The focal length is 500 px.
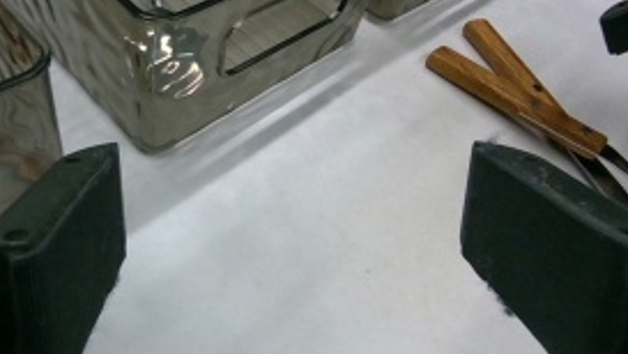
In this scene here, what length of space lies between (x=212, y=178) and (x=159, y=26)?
0.260 feet

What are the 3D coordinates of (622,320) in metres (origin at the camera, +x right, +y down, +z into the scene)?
(0.041, 0.019, 0.073)

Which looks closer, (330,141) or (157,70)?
(157,70)

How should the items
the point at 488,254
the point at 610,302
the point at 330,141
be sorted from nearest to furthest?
the point at 610,302 < the point at 488,254 < the point at 330,141

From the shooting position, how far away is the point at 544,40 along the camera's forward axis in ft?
1.14

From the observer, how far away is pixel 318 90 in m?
0.26

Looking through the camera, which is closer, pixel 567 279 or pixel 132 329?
pixel 567 279

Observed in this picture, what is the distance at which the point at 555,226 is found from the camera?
8.2cm

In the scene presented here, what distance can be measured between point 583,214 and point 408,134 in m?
0.19

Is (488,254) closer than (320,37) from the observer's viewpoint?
Yes

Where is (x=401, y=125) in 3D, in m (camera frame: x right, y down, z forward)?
(0.044, -0.027, 0.265)

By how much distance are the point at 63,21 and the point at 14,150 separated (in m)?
0.08

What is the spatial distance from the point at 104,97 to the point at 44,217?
0.16m

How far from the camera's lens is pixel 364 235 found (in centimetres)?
22.1

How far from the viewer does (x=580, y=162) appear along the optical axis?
0.28 metres

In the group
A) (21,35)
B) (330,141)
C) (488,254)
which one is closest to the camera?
(488,254)

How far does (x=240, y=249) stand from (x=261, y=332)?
0.03m

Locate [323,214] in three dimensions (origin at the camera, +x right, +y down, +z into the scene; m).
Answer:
(0.003, 0.016, 0.221)

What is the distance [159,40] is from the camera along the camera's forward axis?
6.29 inches

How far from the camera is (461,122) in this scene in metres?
0.28

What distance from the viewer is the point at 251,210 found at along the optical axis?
0.698ft

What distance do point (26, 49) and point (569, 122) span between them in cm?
25.0

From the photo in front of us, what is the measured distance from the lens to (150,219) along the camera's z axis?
197 millimetres
